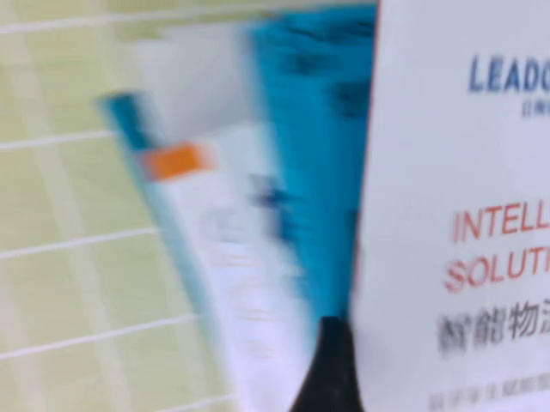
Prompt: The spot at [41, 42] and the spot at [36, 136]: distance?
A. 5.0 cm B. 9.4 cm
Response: A

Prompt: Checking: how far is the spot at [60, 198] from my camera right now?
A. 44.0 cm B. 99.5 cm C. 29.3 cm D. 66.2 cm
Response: C

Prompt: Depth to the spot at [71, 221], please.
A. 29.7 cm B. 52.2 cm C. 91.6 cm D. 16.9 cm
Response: A

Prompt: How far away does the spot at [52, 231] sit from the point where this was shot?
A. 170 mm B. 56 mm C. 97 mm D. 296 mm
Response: D

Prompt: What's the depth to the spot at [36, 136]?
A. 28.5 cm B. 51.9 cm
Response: A

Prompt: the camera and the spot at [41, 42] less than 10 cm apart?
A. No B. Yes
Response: A

